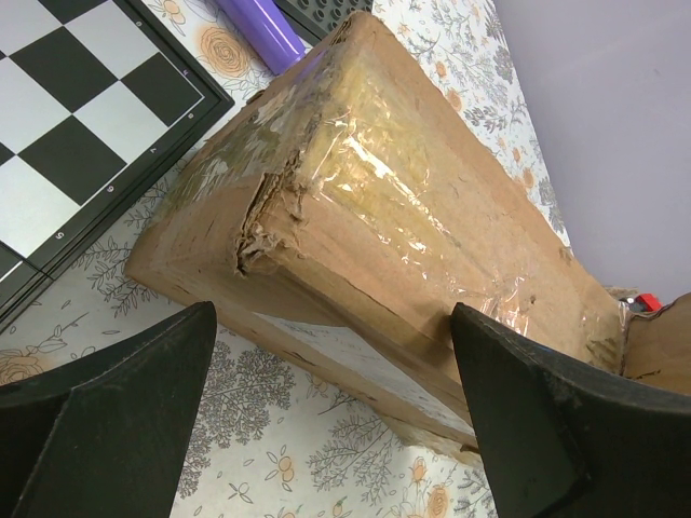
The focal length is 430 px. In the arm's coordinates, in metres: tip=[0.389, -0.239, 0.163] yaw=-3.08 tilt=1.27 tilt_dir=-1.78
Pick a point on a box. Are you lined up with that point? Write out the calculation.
Box: at (347, 210)
Spot straight below the gripper: (333, 314)
Offset right in the picture ≈ -0.022 m, after correcting for the viewing angle (in raw pixels, the point is right of the landing spot)
Offset up in the picture ≈ 0.022 m
Picture right, in the arm's axes = (cos(yaw), sin(yaw)) = (cos(-3.08), sin(-3.08)) = (-0.998, -0.062)
Picture up, in the arm's axes = (-sin(yaw), cos(yaw)) = (0.062, -0.998)
Move = offset right × picture right + offset up × picture up = -0.022 × (-0.998, -0.062) + 0.022 × (0.062, -0.998) = (0.023, -0.021) m
Target = tip + move = (0.389, -0.239) + (0.023, -0.021) = (0.412, -0.260) m
Distance to move = √(0.023² + (-0.021)²) = 0.031 m
Lined up (within 0.02 m)? 0.031 ≥ 0.02, so no
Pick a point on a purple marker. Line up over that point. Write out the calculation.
Purple marker: at (257, 18)
Spot straight below the gripper: (333, 314)
Offset right in the picture ≈ 0.016 m, after correcting for the viewing angle (in raw pixels, the point is left of the landing spot)
Offset up in the picture ≈ 0.228 m
Picture right, in the arm's axes = (cos(yaw), sin(yaw)) = (cos(-3.08), sin(-3.08)) = (-0.998, -0.062)
Picture up, in the arm's axes = (-sin(yaw), cos(yaw)) = (0.062, -0.998)
Move = offset right × picture right + offset up × picture up = 0.016 × (-0.998, -0.062) + 0.228 × (0.062, -0.998) = (-0.002, -0.229) m
Target = tip + move = (0.389, -0.239) + (-0.002, -0.229) = (0.387, -0.468) m
Distance to move = √((-0.002)² + (-0.229)²) = 0.229 m
Already lined up (within 0.02 m)? 0.229 ≥ 0.02, so no
